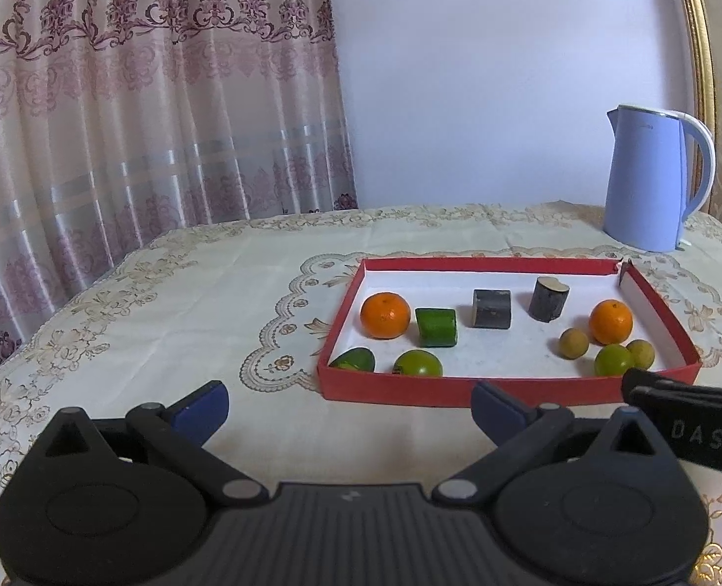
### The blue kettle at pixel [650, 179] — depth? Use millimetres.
~421mm

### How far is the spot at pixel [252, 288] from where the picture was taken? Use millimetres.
~455mm

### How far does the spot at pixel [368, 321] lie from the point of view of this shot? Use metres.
~0.323m

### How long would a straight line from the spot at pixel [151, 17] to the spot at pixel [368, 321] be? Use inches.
~36.5in

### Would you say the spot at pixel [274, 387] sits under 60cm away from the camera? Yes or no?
yes

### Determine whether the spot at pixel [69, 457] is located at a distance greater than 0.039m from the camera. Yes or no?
yes

